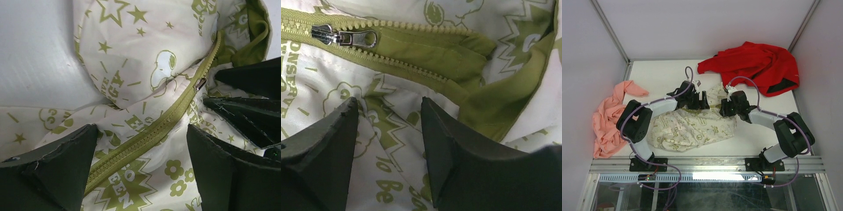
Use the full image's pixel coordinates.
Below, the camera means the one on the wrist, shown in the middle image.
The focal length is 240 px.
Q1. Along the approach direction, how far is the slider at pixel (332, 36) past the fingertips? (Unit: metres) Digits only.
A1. 0.016

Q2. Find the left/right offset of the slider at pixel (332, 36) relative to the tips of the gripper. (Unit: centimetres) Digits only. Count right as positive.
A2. -3.0

